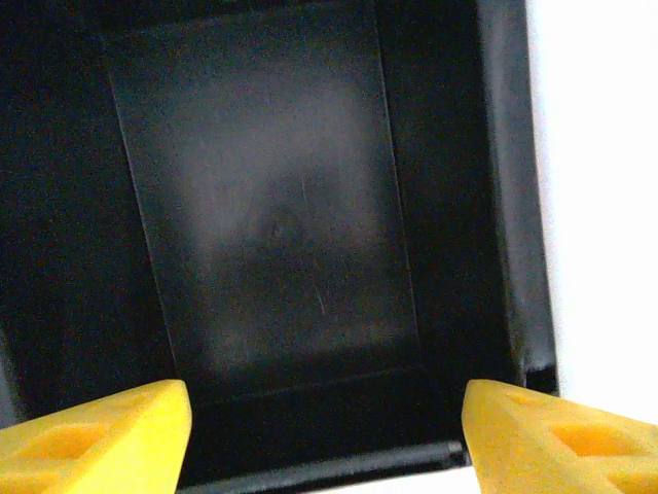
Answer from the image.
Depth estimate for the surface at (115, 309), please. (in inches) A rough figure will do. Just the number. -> 5
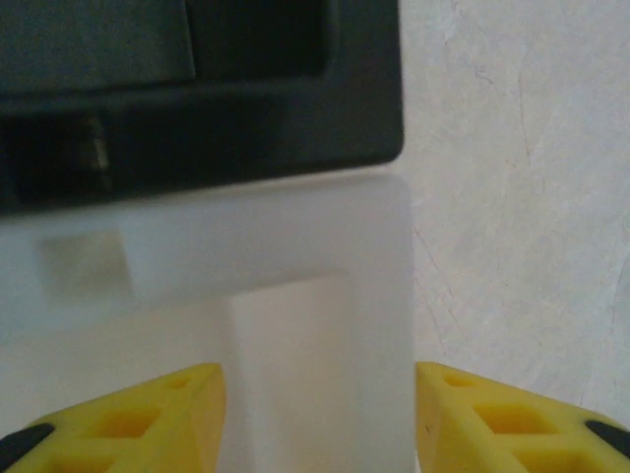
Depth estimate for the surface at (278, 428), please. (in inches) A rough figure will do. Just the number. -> 5
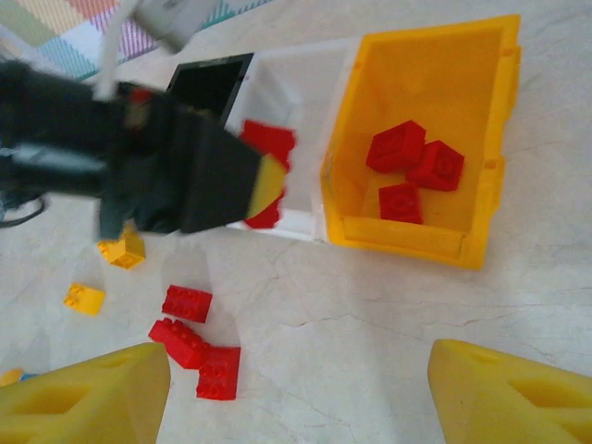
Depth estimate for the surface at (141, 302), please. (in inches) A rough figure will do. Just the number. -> 17
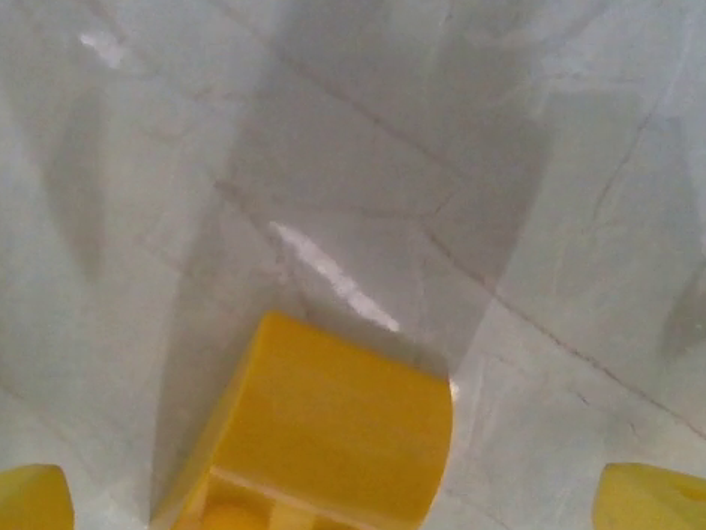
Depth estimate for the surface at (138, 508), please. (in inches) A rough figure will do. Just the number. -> 4
